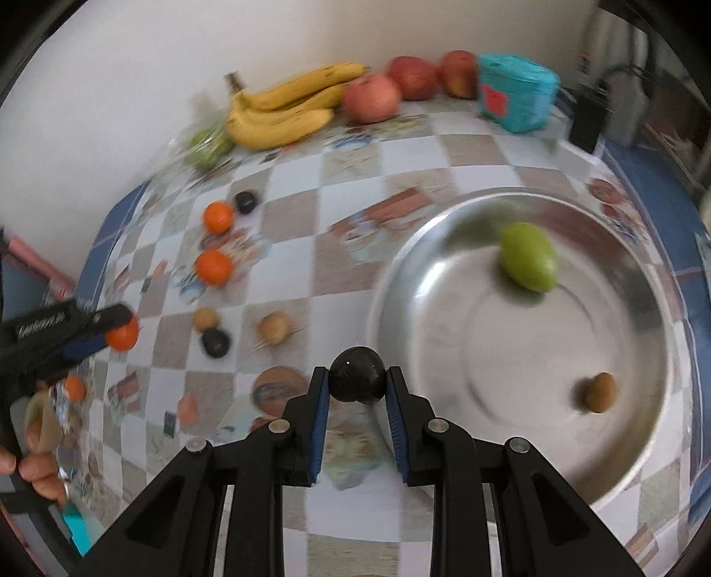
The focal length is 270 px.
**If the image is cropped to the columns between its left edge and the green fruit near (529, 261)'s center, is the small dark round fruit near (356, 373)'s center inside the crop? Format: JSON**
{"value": "yes"}

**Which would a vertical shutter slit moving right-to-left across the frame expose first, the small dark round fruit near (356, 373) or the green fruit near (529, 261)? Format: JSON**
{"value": "the green fruit"}

